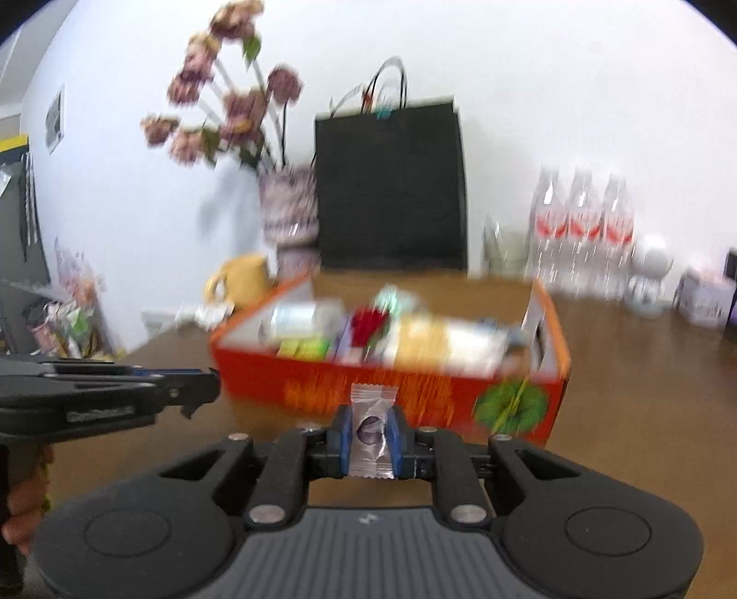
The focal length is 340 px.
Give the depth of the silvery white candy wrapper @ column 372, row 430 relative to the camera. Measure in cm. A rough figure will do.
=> 12 cm
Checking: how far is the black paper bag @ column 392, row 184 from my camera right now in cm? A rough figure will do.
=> 52 cm
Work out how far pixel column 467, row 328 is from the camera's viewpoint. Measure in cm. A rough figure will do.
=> 35 cm
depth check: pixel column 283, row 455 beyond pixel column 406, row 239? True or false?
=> false
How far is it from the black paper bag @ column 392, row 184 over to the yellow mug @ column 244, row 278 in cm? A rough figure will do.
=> 31 cm
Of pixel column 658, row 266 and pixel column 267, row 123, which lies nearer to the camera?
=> pixel column 658, row 266
